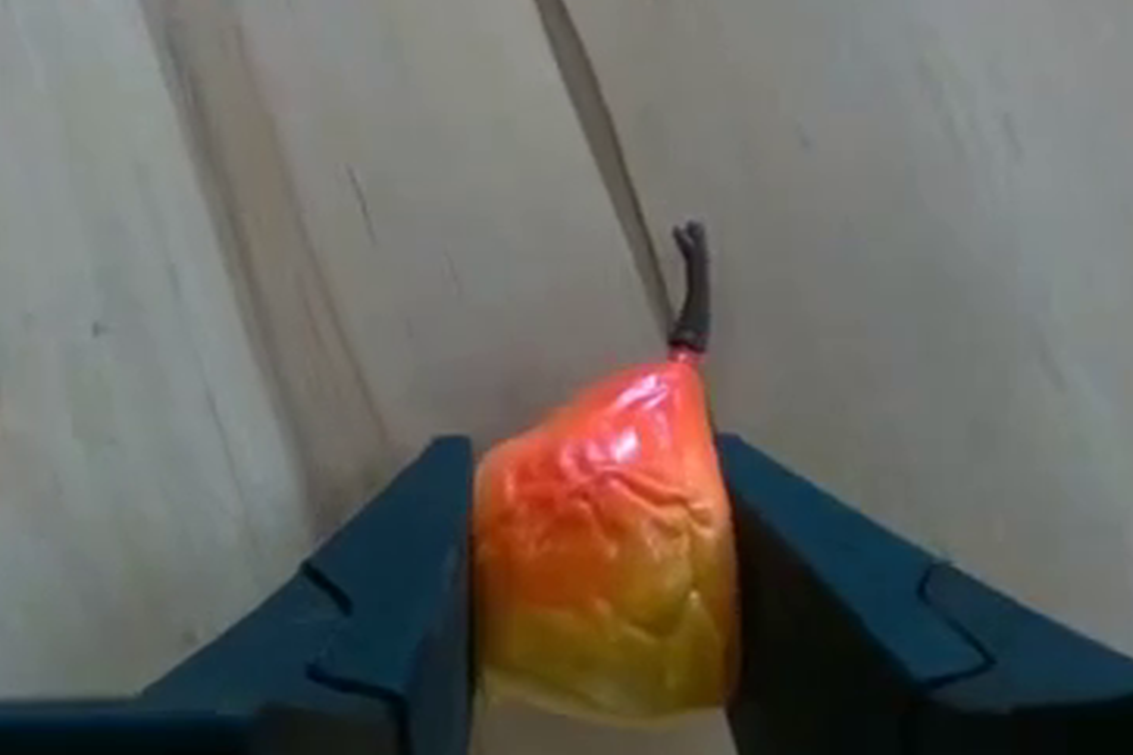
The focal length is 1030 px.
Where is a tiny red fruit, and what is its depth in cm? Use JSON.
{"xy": [605, 543], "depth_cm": 8.4}
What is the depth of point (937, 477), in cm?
11.1
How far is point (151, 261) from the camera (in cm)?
11.5
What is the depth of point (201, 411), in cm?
11.2
